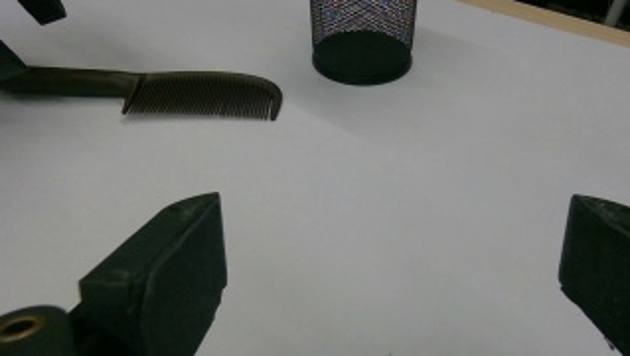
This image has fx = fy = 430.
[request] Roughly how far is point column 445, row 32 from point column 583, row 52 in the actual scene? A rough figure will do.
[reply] 12 cm
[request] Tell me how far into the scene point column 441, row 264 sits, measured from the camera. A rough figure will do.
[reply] 21 cm
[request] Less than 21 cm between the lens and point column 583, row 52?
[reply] no
